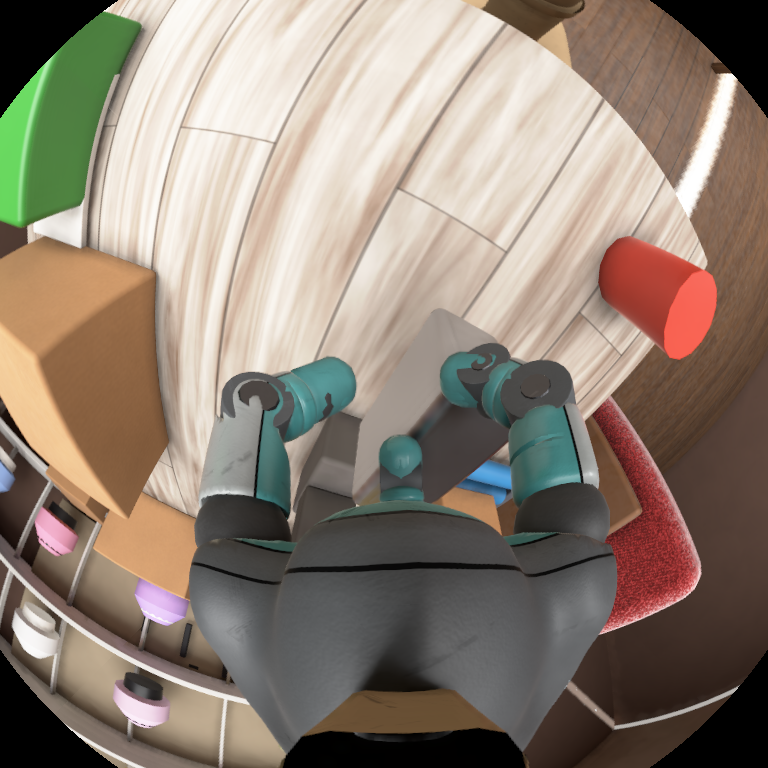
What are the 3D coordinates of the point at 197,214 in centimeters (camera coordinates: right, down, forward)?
(-22.3, -20.2, 24.1)

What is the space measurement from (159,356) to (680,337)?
0.724 meters

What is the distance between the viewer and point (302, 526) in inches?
12.99

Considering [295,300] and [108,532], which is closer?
[295,300]

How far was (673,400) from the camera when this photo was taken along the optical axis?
4.396 feet

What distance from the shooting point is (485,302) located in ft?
1.026

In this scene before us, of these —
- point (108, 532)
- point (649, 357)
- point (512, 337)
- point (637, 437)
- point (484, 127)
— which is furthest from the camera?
point (649, 357)

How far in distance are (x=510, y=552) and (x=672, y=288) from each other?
12.30 inches

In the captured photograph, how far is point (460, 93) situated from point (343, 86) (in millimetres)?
116

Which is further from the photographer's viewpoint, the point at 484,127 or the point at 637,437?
the point at 637,437

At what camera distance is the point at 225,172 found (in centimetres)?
21.4

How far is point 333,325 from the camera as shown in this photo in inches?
13.32

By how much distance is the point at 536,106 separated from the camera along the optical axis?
0.159 m

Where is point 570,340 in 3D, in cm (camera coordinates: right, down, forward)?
(26.5, -6.2, 33.6)

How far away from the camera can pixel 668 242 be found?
0.218 metres

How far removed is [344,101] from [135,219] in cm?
30.9

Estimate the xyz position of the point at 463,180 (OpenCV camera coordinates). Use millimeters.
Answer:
(81, -208, 227)

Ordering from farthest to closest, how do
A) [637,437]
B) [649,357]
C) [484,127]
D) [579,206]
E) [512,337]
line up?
[649,357] → [637,437] → [512,337] → [579,206] → [484,127]

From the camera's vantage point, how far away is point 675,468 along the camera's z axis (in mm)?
1918

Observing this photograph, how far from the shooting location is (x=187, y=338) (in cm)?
34.9

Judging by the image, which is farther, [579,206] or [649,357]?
[649,357]

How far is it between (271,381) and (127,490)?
540 mm
